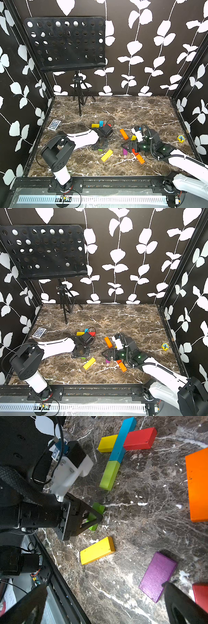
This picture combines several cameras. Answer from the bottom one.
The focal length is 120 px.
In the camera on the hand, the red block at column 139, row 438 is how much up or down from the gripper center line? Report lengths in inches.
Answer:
Up: 4.9 in
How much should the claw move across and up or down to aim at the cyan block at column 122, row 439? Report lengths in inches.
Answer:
Right: 1.6 in, up: 5.0 in
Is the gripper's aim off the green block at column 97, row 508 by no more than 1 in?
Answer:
Yes
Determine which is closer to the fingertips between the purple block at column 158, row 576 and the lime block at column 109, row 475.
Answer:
The purple block
